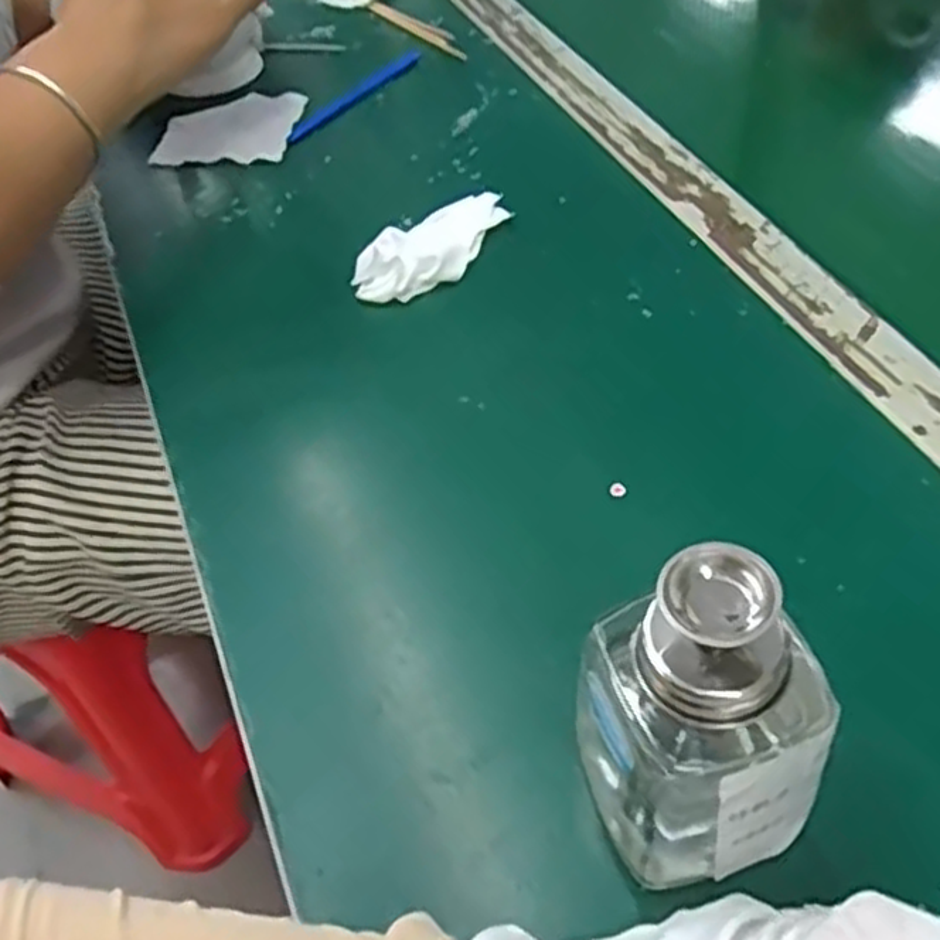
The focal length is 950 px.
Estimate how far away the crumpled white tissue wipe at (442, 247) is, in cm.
52.4
